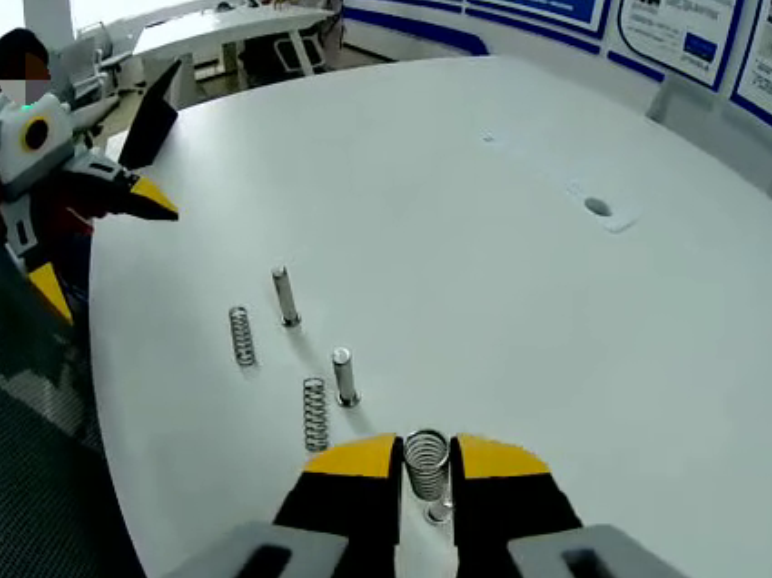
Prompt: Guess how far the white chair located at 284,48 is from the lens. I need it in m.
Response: Roughly 2.020 metres.

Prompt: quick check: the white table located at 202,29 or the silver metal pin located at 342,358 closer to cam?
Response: The silver metal pin sits closer.

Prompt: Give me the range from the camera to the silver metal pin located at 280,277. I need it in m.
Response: I'd say 0.263 metres.

